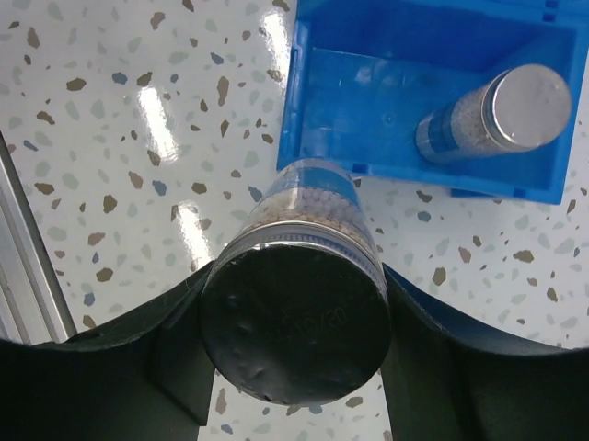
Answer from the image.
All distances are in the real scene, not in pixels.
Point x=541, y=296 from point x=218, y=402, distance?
39.3cm
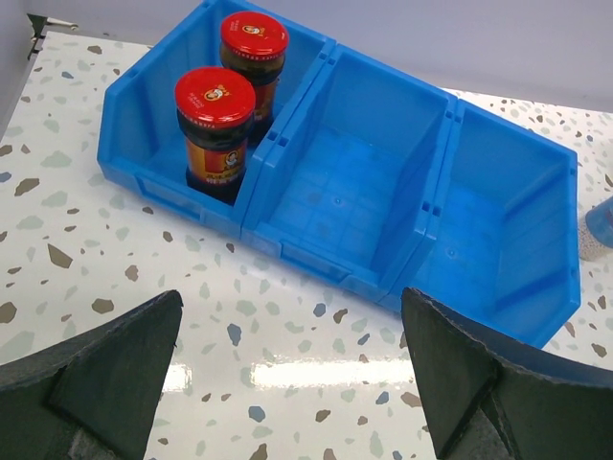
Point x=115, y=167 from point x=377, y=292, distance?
27.7cm
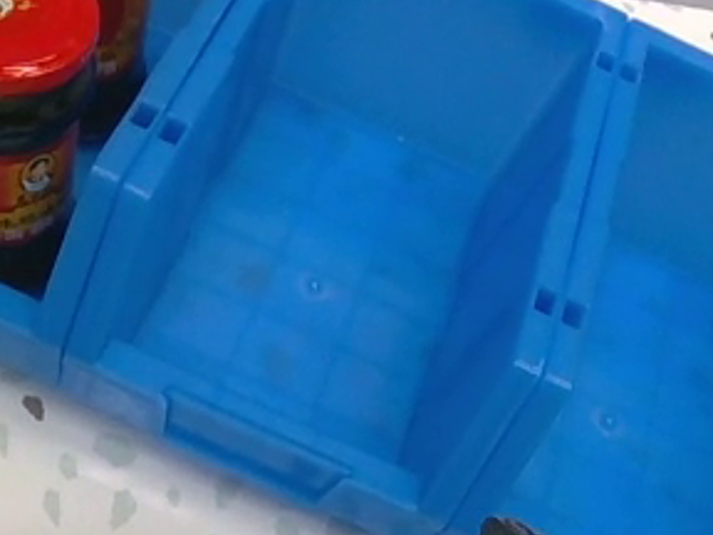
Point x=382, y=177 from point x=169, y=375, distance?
19.6cm
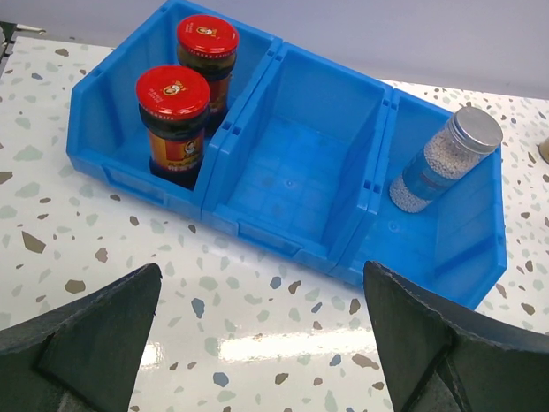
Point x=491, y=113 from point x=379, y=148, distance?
42.7cm
